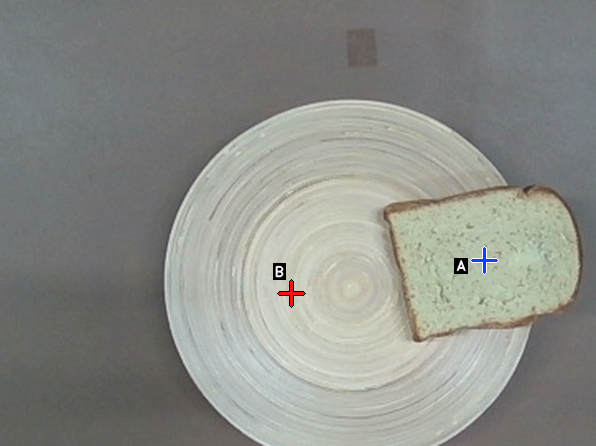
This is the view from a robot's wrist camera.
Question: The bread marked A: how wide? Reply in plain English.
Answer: Just about 14.0 cm.

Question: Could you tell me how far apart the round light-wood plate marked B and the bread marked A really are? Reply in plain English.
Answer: About 16.3 cm, straight-line.

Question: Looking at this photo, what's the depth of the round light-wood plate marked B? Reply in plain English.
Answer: 54.5 cm or so.

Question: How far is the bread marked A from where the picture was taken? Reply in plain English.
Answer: Close to 49.8 cm.

